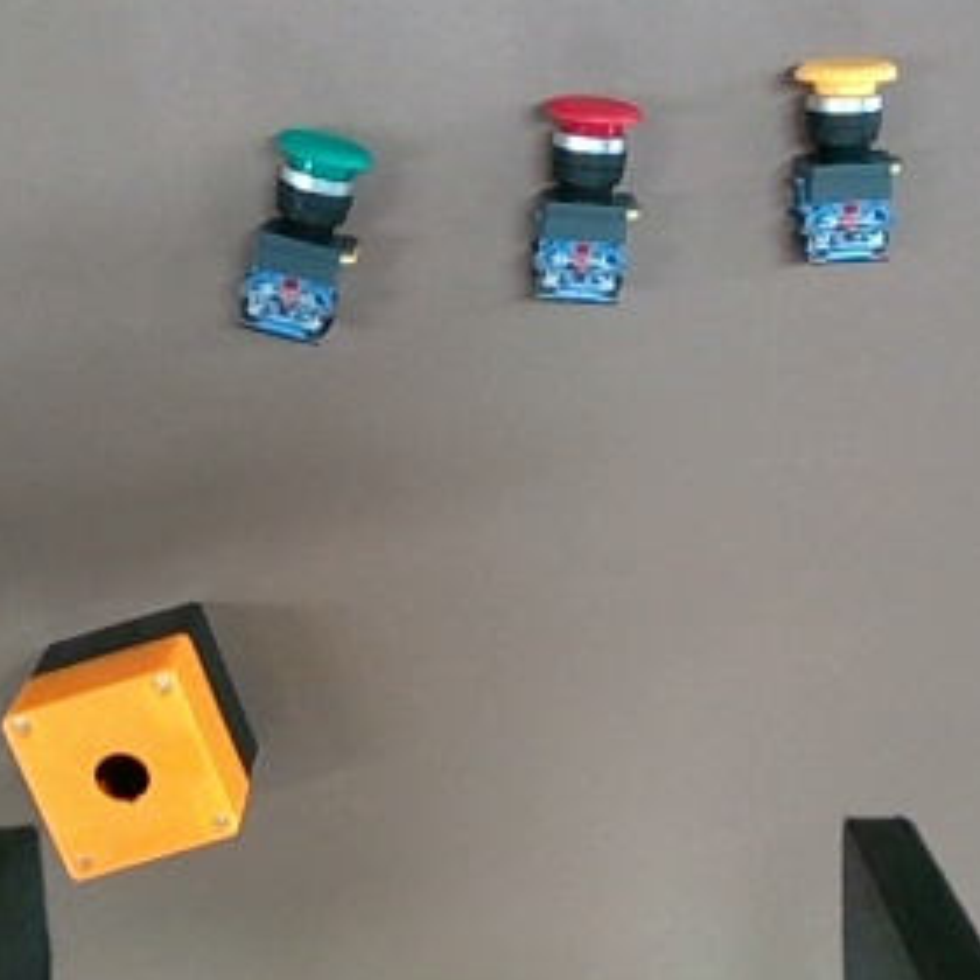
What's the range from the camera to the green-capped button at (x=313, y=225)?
The green-capped button at (x=313, y=225) sits about 52.2 centimeters away.
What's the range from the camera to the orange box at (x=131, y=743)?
The orange box at (x=131, y=743) sits about 52.9 centimeters away.
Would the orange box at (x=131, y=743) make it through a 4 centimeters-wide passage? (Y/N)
N
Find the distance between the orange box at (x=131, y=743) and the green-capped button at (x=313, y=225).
Straight line: 21.5 centimeters.
